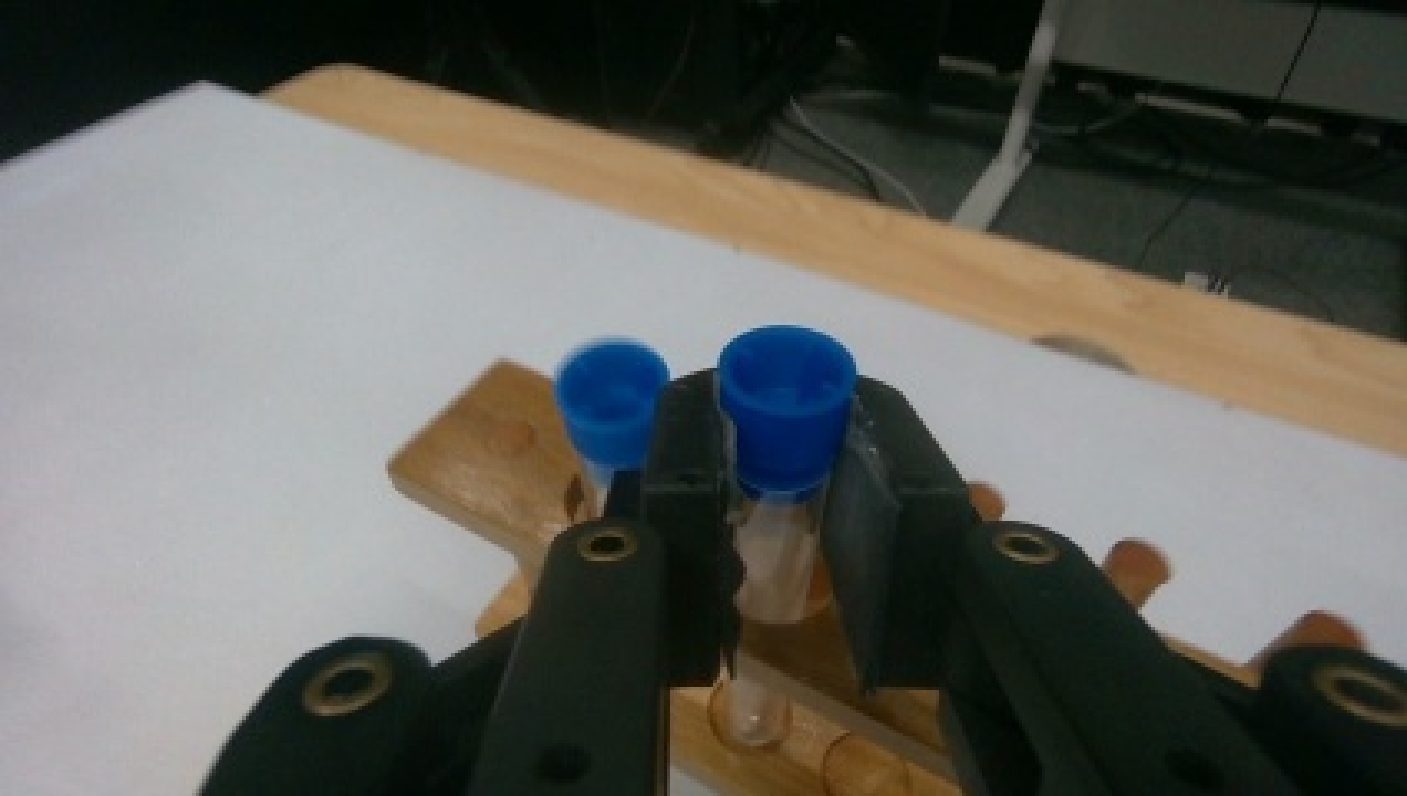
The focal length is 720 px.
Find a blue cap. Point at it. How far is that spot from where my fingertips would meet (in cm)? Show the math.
Where the fingertips would meet: at (759, 452), depth ≈ 11.2 cm
Blue cap: at (784, 366), depth ≈ 8.2 cm
Forward = object depth - fingertip depth = 8.2 - 11.2 = -3.0 cm
Right of the fingertips ≈ 0.0 cm
Down from the fingertips ≈ -1.2 cm
Distance = √(forward² + right² + down²) = √((-3.0)² + 0.0² + (-1.2)²) = 3.2 cm
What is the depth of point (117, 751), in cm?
18.5
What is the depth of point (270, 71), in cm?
110.2
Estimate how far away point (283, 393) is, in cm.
27.3
